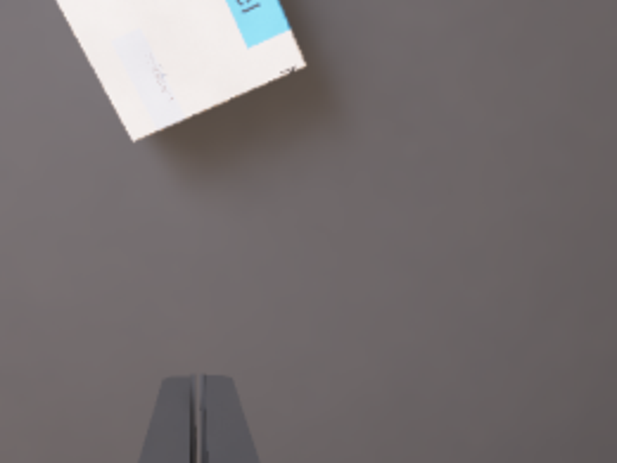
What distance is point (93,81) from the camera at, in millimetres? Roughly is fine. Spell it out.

Three hundred fifty millimetres.

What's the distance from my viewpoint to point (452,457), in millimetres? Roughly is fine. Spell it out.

Four hundred ninety-seven millimetres.

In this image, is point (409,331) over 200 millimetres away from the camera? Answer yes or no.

Yes.

